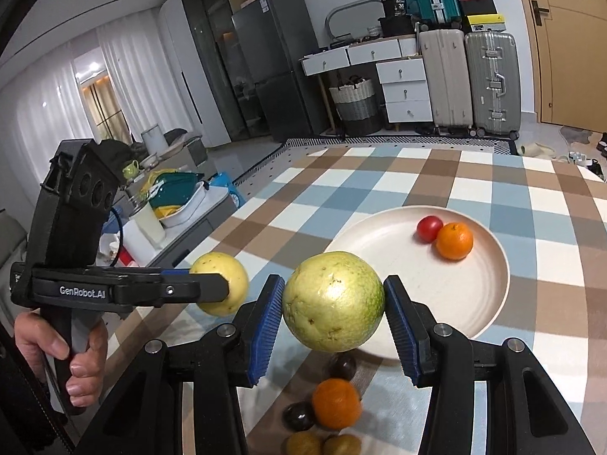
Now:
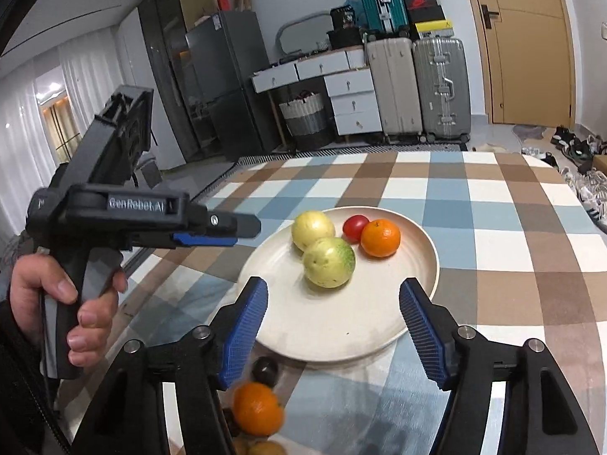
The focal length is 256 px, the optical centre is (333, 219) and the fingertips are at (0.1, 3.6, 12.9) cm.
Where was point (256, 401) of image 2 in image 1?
[336, 396]
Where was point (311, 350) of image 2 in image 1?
[385, 347]
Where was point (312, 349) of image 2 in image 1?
[386, 346]
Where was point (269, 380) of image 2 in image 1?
[348, 375]
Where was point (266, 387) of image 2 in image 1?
[344, 382]
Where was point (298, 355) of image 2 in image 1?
[373, 351]
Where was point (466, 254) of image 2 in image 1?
[527, 263]
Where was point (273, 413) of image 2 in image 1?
[350, 407]
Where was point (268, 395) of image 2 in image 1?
[346, 389]
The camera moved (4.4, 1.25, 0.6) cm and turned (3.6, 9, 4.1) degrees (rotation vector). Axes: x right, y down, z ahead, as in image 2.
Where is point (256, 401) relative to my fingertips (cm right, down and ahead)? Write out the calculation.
Match in image 1: (336, 396)
Lens distortion: too large to triangulate
Estimated depth ≈ 13.4 cm
Right of the camera ≈ -5.2 cm
Down from the camera ≈ 12.3 cm
Offset = (right, down, depth) - fingertips = (-5.2, 12.3, 13.4) - (0.1, 3.6, 12.9) = (-5.3, 8.7, 0.5) cm
Between the fingers? no
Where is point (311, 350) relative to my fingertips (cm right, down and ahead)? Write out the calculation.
Match in image 1: (385, 347)
Lens distortion: too large to triangulate
Estimated depth ≈ 19.1 cm
Right of the camera ≈ -1.8 cm
Down from the camera ≈ 10.9 cm
Offset = (right, down, depth) - fingertips = (-1.8, 10.9, 19.1) - (0.1, 3.6, 12.9) = (-1.9, 7.3, 6.2) cm
Between the fingers? no
